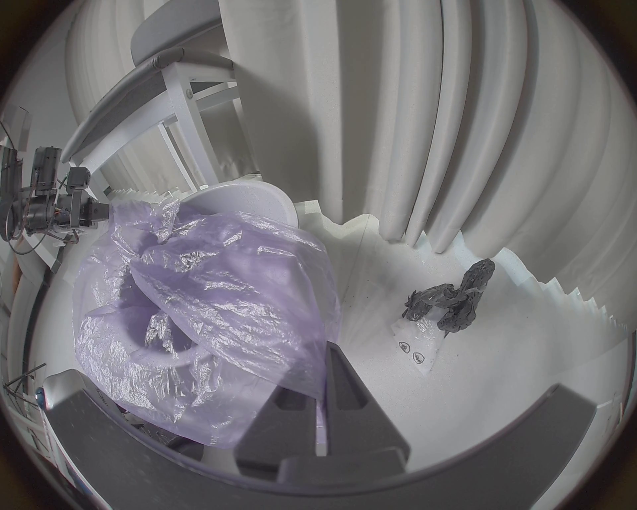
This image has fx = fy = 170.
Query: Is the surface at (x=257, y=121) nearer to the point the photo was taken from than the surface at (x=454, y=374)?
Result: no
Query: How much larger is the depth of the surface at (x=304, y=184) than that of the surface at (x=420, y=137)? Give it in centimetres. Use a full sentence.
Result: In this image, the surface at (x=304, y=184) is behind the surface at (x=420, y=137) by roughly 26.5cm.
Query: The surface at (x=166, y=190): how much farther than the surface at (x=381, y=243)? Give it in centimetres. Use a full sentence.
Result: In this image, the surface at (x=166, y=190) is behind the surface at (x=381, y=243) by roughly 30.7cm.
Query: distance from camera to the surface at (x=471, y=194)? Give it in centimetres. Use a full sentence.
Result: The depth of the surface at (x=471, y=194) is 24.1cm.
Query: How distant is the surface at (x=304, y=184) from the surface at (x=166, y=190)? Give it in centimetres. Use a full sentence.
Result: The surface at (x=166, y=190) and the surface at (x=304, y=184) are 88.4cm apart.
